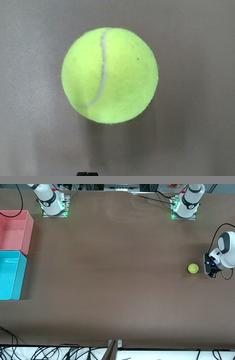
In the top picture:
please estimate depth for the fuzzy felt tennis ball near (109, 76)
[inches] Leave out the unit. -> 4.8
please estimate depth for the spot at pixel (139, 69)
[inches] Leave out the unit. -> 5.0
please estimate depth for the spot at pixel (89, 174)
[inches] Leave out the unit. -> 6.0
